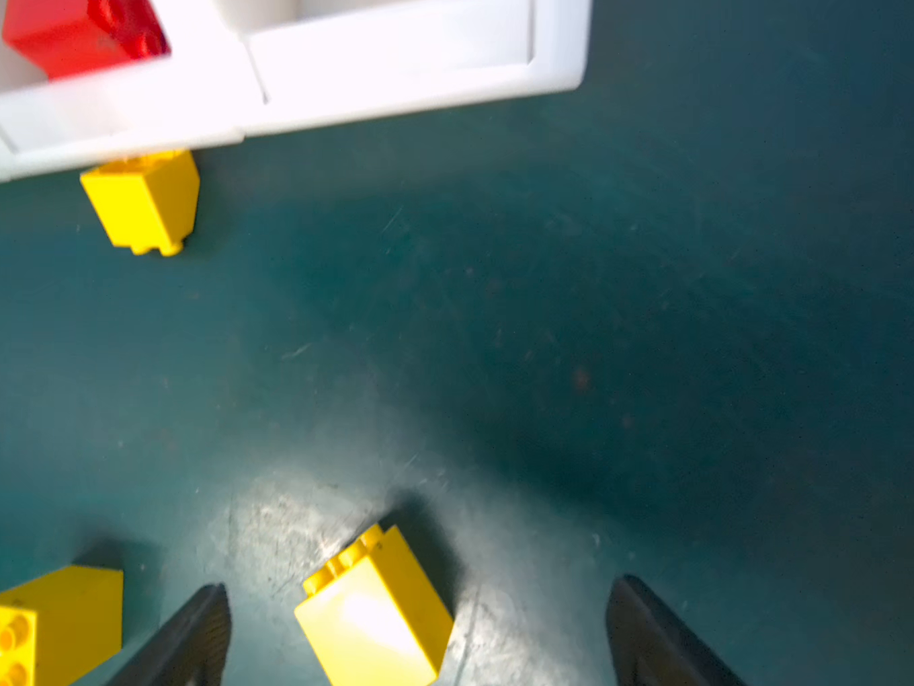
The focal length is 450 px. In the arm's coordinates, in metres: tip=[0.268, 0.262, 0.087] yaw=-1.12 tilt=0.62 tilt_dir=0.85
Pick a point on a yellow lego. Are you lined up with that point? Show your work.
Yellow lego: at (374, 617)
Going straight down, the gripper lands at: (450, 518)
Offset right in the image ≈ -0.020 m
Offset up in the image ≈ -0.024 m
Image right, in the arm's axes = (cos(yaw), sin(yaw)) = (cos(-1.12), sin(-1.12)) = (0.436, -0.900)
Image up, in the arm's axes = (-sin(yaw), cos(yaw)) = (0.900, 0.436)
Move = offset right · image right + offset up · image up = -0.020 · (0.436, -0.900) + (-0.024) · (0.900, 0.436) = (-0.030, 0.008) m
Goal = tip + move = (0.268, 0.262) + (-0.030, 0.008) = (0.238, 0.270) m
Length of the move = √((-0.030)² + 0.008²) = 0.031 m
Lined up (within 0.02 m)? 0.031 ≥ 0.02, so no
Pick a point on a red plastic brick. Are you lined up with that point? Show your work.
Red plastic brick: at (78, 22)
Going straight down, the gripper lands at: (450, 518)
Offset right in the image ≈ -0.120 m
Offset up in the image ≈ 0.163 m
Image right, in the arm's axes = (cos(yaw), sin(yaw)) = (cos(-1.12), sin(-1.12)) = (0.436, -0.900)
Image up, in the arm's axes = (-sin(yaw), cos(yaw)) = (0.900, 0.436)
Move = offset right · image right + offset up · image up = -0.120 · (0.436, -0.900) + 0.163 · (0.900, 0.436) = (0.094, 0.179) m
Goal = tip + move = (0.268, 0.262) + (0.094, 0.179) = (0.362, 0.441) m
Length of the move = √(0.094² + 0.179²) = 0.202 m
Lined up (within 0.02 m)? 0.202 ≥ 0.02, so no
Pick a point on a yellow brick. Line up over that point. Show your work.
Yellow brick: at (140, 190)
Going straight down, the gripper lands at: (450, 518)
Offset right in the image ≈ -0.118 m
Offset up in the image ≈ 0.118 m
Image right, in the arm's axes = (cos(yaw), sin(yaw)) = (cos(-1.12), sin(-1.12)) = (0.436, -0.900)
Image up, in the arm's axes = (-sin(yaw), cos(yaw)) = (0.900, 0.436)
Move = offset right · image right + offset up · image up = -0.118 · (0.436, -0.900) + 0.118 · (0.900, 0.436) = (0.055, 0.158) m
Goal = tip + move = (0.268, 0.262) + (0.055, 0.158) = (0.323, 0.420) m
Length of the move = √(0.055² + 0.158²) = 0.167 m
Already lined up (within 0.02 m)? 0.167 ≥ 0.02, so no
